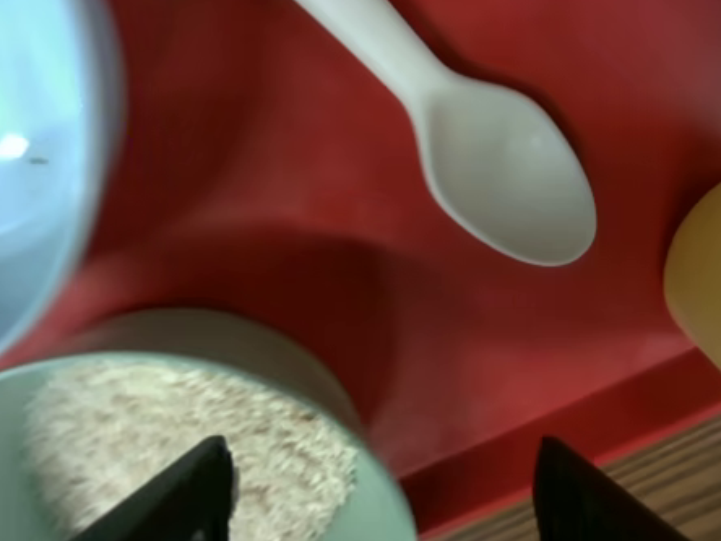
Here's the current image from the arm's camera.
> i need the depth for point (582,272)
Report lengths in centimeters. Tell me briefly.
The estimated depth of point (582,272) from the camera is 14.8 centimeters.
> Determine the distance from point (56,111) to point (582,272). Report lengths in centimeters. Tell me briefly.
Taking depth into account, point (56,111) and point (582,272) are 13.9 centimeters apart.
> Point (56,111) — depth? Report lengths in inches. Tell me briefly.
In this image, the depth of point (56,111) is roughly 4.8 inches.
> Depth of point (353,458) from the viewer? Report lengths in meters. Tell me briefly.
Point (353,458) is at a depth of 0.149 meters.
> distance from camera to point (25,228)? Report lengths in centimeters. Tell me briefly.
The distance between the lens and point (25,228) is 12.9 centimeters.
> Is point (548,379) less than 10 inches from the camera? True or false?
true
